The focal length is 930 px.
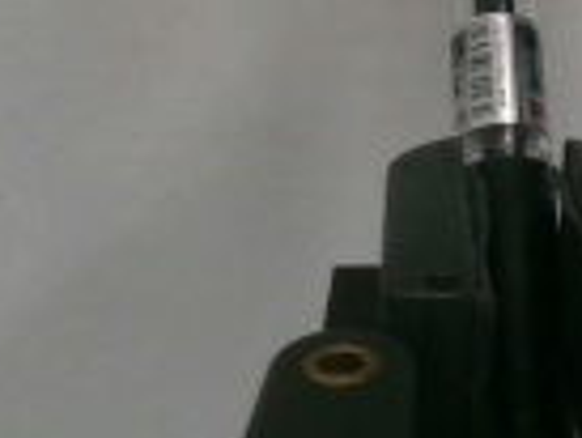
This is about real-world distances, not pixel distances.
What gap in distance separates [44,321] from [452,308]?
0.09m

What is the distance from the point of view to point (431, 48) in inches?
6.23

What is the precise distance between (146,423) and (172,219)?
32 mm

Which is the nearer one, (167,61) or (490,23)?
(490,23)

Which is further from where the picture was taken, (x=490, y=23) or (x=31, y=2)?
(x=31, y=2)

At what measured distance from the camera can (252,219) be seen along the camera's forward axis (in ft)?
0.50

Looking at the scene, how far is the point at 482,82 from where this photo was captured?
0.09 metres

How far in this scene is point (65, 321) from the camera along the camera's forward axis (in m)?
0.15

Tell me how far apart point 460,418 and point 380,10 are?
9.9cm

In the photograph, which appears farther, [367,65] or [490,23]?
[367,65]

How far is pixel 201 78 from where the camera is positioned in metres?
0.16

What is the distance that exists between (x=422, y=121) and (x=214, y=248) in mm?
40

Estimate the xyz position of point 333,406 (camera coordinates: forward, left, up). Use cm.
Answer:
(6.7, -0.3, -1.3)

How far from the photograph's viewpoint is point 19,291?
0.15m

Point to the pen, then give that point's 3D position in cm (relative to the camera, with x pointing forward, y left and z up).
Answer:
(494, 19), at (9.4, -2.2, 2.1)

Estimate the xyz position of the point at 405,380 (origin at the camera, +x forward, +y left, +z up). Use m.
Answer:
(0.069, -0.009, -0.012)

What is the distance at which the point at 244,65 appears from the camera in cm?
16.0

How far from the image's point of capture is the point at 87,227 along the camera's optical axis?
15.3cm
